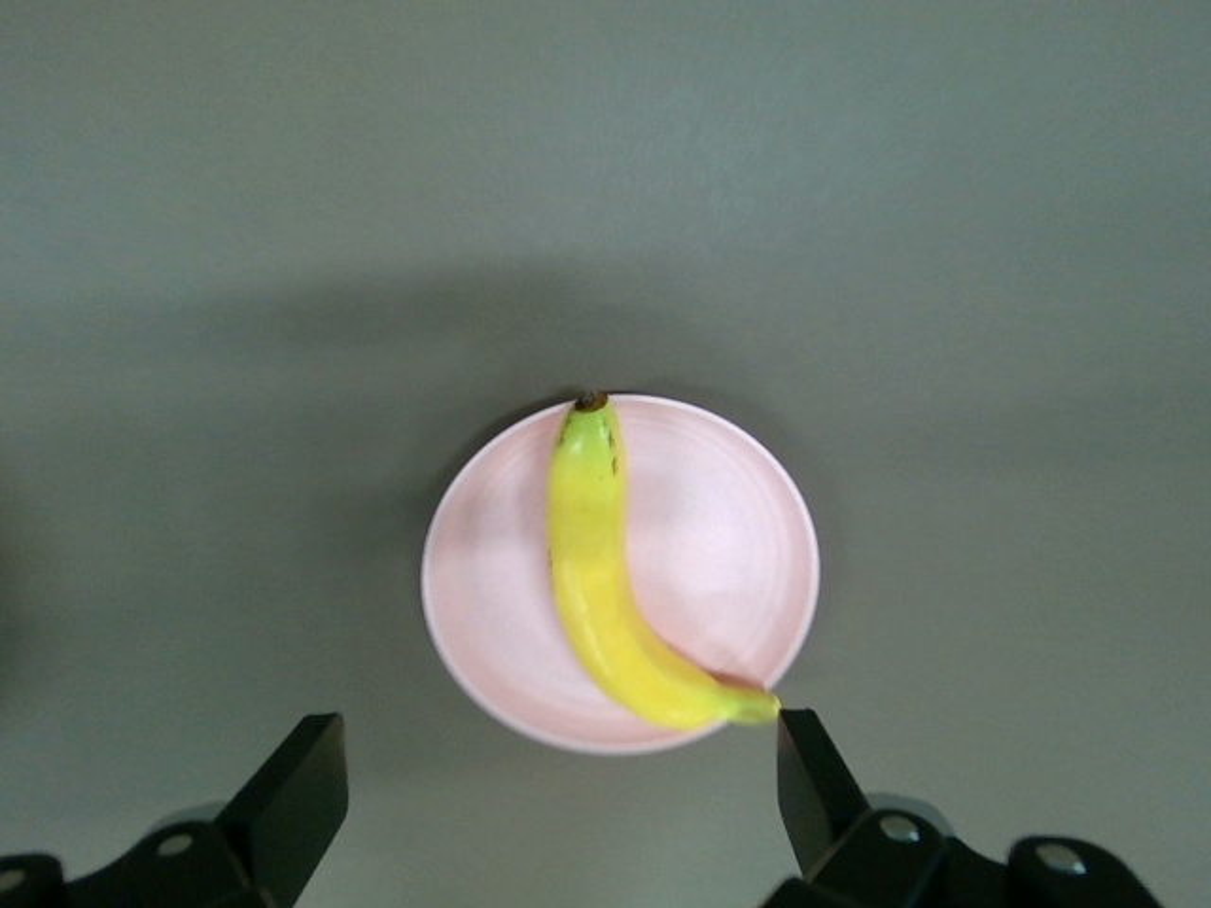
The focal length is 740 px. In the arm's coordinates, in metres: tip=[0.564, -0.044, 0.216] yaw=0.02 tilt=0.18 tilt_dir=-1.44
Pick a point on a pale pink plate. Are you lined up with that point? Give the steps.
Pale pink plate: at (721, 534)
Going straight down, the gripper lands at: (573, 474)
Offset right in the picture ≈ 0.076 m
Offset up in the picture ≈ -0.045 m
Picture right, in the arm's axes = (cos(yaw), sin(yaw)) = (cos(0.02), sin(0.02)) = (1.000, 0.020)
Picture up, in the arm's axes = (-sin(yaw), cos(yaw)) = (-0.020, 1.000)
Move = offset right × picture right + offset up × picture up = 0.076 × (1.000, 0.020) + (-0.045) × (-0.020, 1.000) = (0.077, -0.043) m
Target = tip + move = (0.564, -0.044) + (0.077, -0.043) = (0.641, -0.087) m
Length of the move = √(0.077² + (-0.043)²) = 0.088 m
Lined up (within 0.02 m)? 0.088 ≥ 0.02, so no
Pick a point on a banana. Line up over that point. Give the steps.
Banana: at (640, 672)
Going straight down, the gripper lands at: (573, 474)
Offset right in the picture ≈ 0.032 m
Offset up in the picture ≈ -0.110 m
Picture right, in the arm's axes = (cos(yaw), sin(yaw)) = (cos(0.02), sin(0.02)) = (1.000, 0.020)
Picture up, in the arm's axes = (-sin(yaw), cos(yaw)) = (-0.020, 1.000)
Move = offset right × picture right + offset up × picture up = 0.032 × (1.000, 0.020) + (-0.110) × (-0.020, 1.000) = (0.034, -0.109) m
Target = tip + move = (0.564, -0.044) + (0.034, -0.109) = (0.598, -0.153) m
Length of the move = √(0.034² + (-0.109)²) = 0.114 m
Lined up already (within 0.02 m)? 0.114 ≥ 0.02, so no
